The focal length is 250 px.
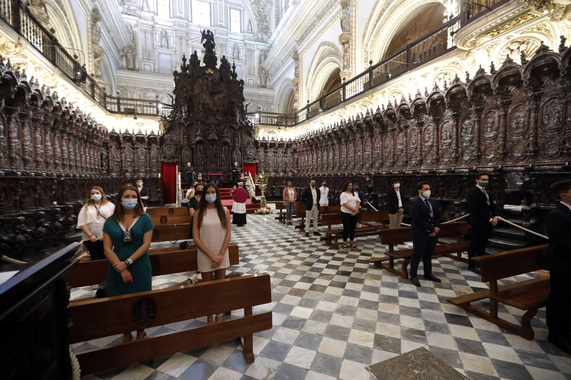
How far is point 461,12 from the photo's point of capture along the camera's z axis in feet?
23.1

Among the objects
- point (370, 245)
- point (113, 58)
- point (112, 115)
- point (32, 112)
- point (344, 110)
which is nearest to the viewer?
point (370, 245)

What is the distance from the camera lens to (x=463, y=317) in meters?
3.00

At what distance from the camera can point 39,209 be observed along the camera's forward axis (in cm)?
690

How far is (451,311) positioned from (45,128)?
11.9 meters

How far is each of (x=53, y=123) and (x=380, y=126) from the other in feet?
41.5

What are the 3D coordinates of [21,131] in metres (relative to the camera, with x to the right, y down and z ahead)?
(-7.61, -1.70, 7.12)

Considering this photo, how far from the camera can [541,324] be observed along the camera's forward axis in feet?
9.29

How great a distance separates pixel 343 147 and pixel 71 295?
1263 centimetres

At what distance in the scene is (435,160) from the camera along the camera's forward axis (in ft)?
27.6

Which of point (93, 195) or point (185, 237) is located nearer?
point (93, 195)

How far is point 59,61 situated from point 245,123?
1055 centimetres

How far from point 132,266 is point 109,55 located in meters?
24.5

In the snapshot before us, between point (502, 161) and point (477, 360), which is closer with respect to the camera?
point (477, 360)

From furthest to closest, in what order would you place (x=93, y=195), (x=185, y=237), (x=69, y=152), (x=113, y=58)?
(x=113, y=58) > (x=69, y=152) > (x=185, y=237) > (x=93, y=195)

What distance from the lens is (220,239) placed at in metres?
2.83

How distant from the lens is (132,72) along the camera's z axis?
23047mm

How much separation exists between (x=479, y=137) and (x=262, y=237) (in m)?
6.97

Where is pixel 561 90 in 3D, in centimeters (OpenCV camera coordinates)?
(613, -221, 548)

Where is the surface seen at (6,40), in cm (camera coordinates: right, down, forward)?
(-748, -400, 661)

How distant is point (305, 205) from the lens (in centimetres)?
747

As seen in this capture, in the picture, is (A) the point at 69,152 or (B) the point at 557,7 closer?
(B) the point at 557,7

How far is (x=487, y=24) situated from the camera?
6.02 m
